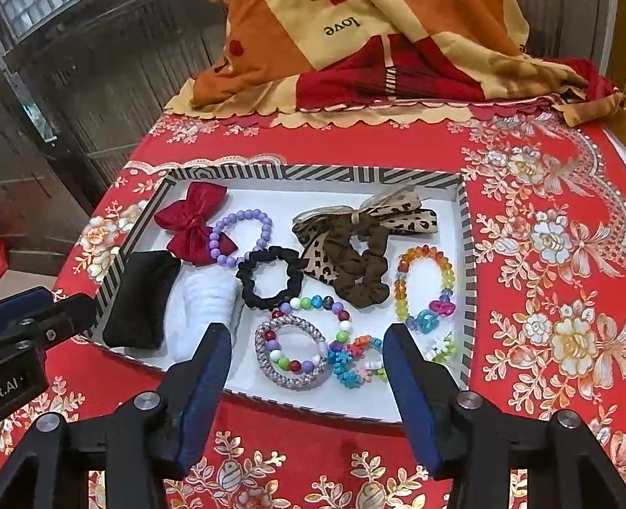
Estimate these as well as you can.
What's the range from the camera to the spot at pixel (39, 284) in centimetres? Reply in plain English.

152.0 centimeters.

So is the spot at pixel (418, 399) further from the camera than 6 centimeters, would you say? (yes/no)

Yes.

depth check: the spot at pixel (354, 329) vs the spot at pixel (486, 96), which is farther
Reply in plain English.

The spot at pixel (486, 96), it's more distant.

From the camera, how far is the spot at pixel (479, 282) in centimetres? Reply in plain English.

It's 28.1 centimeters away.

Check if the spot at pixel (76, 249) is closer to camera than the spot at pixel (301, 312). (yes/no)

No.

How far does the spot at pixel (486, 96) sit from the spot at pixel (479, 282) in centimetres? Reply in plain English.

30.2 centimeters

